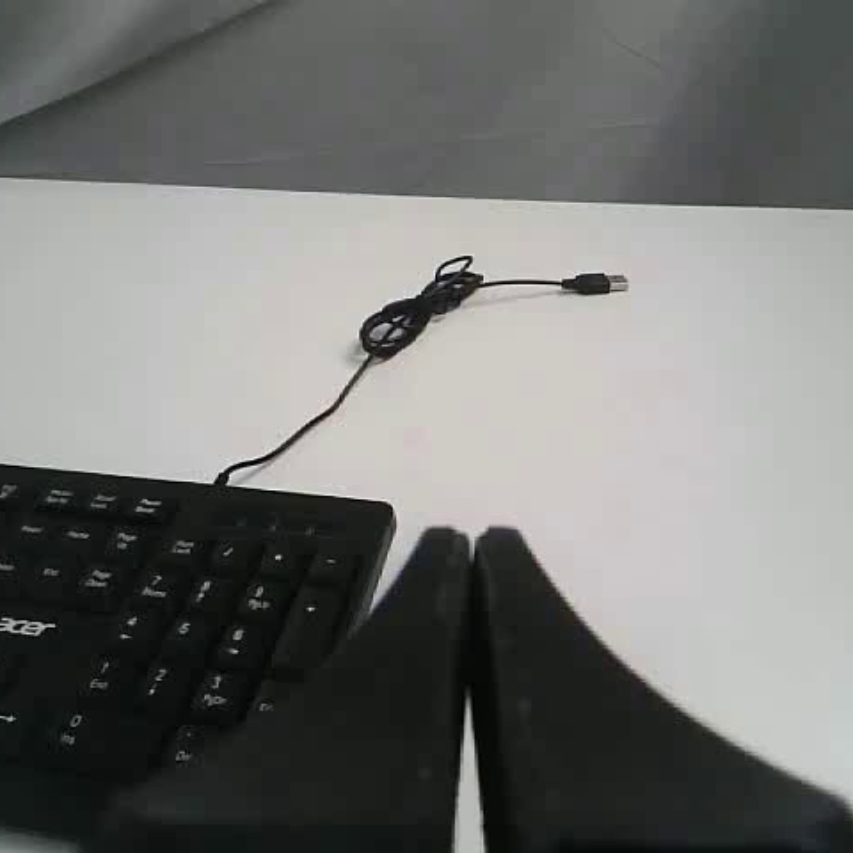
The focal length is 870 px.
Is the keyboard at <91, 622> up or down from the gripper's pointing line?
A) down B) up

A

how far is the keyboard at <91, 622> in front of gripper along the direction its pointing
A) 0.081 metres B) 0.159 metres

B

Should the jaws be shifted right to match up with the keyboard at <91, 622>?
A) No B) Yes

A

